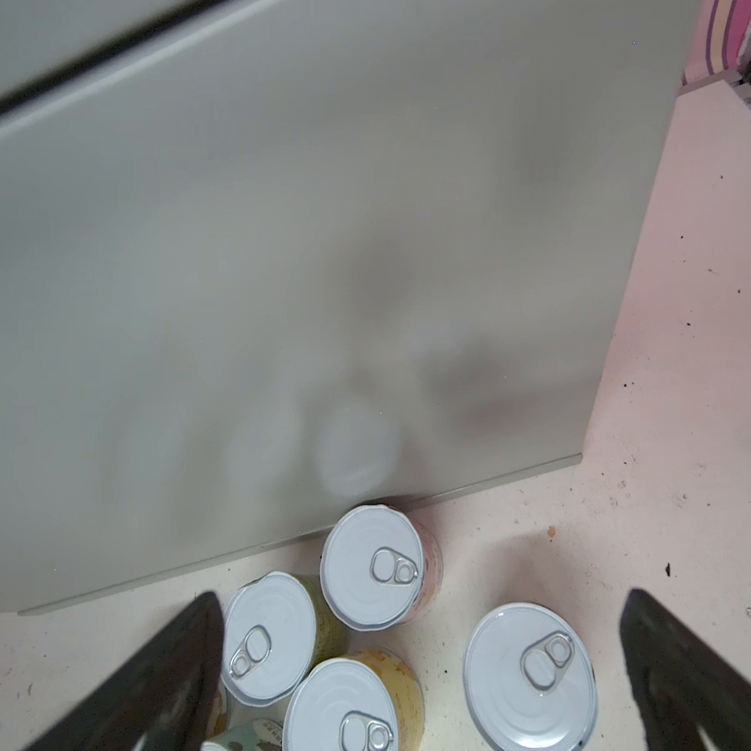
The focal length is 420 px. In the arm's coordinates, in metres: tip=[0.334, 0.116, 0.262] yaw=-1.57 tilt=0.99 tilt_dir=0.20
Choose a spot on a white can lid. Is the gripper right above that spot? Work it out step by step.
White can lid: pixel (529, 674)
Spot straight below the gripper: (498, 615)
Gap right in the picture ≈ 0.015 m
Gap up in the picture ≈ -0.027 m
Picture right, in the arm's axes = (cos(yaw), sin(yaw)) = (cos(-1.57), sin(-1.57)) = (0.001, -1.000)
Picture up, in the arm's axes = (-sin(yaw), cos(yaw)) = (1.000, 0.001)
Move = gap right · picture right + gap up · picture up = 0.015 · (0.001, -1.000) + (-0.027) · (1.000, 0.001) = (-0.027, -0.015) m
Target = tip + move = (0.334, 0.116) + (-0.027, -0.015) = (0.307, 0.101) m
Distance to move = √((-0.027)² + (-0.015)²) = 0.031 m
Lined up (within 0.02 m)? 0.031 ≥ 0.02, so no
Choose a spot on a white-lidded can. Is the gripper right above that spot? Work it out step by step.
White-lidded can: pixel (283, 632)
Spot straight below the gripper: (498, 615)
Gap right in the picture ≈ -0.145 m
Gap up in the picture ≈ -0.008 m
Picture right, in the arm's axes = (cos(yaw), sin(yaw)) = (cos(-1.57), sin(-1.57)) = (0.001, -1.000)
Picture up, in the arm's axes = (-sin(yaw), cos(yaw)) = (1.000, 0.001)
Move = gap right · picture right + gap up · picture up = -0.145 · (0.001, -1.000) + (-0.008) · (1.000, 0.001) = (-0.008, 0.145) m
Target = tip + move = (0.334, 0.116) + (-0.008, 0.145) = (0.326, 0.261) m
Distance to move = √((-0.008)² + 0.145²) = 0.145 m
Lined up (within 0.02 m)? 0.145 ≥ 0.02, so no
